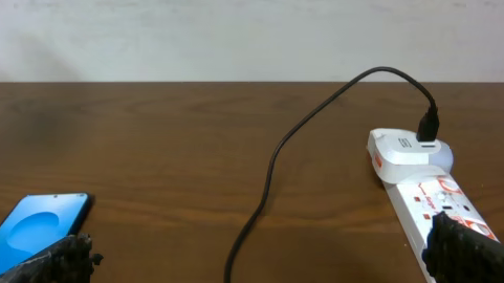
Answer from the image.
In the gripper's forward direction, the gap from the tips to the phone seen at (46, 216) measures 7.6 in.
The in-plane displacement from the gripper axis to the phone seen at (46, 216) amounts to 7.7 in to the left and 5.4 in down.
